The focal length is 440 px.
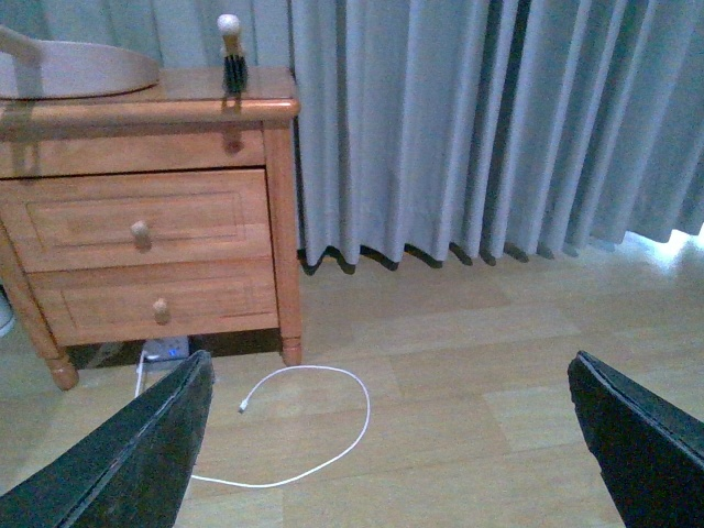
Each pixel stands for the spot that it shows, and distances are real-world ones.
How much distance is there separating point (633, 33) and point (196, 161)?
3.004 ft

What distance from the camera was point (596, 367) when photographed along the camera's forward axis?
0.091 meters

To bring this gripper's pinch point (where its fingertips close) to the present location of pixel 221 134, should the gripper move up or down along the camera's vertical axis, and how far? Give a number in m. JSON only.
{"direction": "up", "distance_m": 0.213}

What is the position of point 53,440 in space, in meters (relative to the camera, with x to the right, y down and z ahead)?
(-0.502, 0.288, 0.729)

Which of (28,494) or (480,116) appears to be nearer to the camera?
(28,494)

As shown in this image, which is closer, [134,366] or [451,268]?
[134,366]

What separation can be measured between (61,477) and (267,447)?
2.374ft

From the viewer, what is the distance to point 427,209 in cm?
103.0

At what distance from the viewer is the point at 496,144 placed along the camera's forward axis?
982mm

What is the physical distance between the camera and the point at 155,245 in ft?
2.255

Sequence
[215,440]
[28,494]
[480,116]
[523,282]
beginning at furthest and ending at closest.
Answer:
[523,282]
[480,116]
[215,440]
[28,494]

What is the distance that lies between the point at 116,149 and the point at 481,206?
751mm

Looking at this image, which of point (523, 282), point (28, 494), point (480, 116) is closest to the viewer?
point (28, 494)

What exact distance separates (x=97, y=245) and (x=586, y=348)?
994mm

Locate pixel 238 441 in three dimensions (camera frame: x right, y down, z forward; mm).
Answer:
(-192, 291, 738)

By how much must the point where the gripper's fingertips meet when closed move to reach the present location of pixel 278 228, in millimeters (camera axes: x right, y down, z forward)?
(-124, -88, 597)

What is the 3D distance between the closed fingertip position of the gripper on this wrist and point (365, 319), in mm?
947

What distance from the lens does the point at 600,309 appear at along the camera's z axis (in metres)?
1.090

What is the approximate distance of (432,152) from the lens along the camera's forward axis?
967mm

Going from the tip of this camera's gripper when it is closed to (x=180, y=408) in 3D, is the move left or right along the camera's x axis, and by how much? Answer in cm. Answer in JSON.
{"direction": "left", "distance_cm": 4.1}

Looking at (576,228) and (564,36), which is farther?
(576,228)

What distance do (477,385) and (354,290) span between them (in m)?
0.400

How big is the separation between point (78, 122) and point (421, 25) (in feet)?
2.107

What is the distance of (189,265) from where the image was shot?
2.345 feet

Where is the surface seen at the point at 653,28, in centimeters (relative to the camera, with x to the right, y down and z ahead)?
(62.9, -50.4, 90.5)

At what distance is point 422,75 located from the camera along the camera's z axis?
89.5cm

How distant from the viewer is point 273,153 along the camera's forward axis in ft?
2.083
